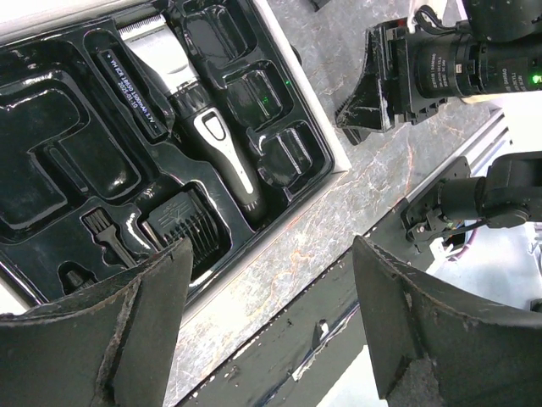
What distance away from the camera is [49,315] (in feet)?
0.221

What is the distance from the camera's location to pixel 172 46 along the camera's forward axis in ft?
0.832

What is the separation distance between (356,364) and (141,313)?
370 mm

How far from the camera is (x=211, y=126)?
0.260 metres

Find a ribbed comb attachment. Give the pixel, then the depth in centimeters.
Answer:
(182, 225), 24.5 centimeters

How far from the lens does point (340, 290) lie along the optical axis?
0.394m

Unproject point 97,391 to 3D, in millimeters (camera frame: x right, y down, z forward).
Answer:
(-38, 40, 71)

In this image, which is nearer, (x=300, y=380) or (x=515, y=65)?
(x=515, y=65)

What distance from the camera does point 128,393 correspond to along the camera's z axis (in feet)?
0.274

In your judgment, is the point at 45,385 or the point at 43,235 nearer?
the point at 45,385

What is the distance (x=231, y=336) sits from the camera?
1.032ft

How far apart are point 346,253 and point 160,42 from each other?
0.968 feet

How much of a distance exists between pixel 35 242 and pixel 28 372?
169 mm

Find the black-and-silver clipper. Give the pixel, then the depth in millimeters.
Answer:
(212, 127), 260 millimeters

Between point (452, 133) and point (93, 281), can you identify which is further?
point (452, 133)

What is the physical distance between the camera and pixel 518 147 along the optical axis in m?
0.687

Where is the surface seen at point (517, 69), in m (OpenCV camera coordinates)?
(0.186, -0.104, 0.252)

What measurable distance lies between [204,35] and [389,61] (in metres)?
0.172

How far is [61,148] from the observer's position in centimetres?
22.0

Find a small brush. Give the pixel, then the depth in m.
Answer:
(106, 235), 0.214 m
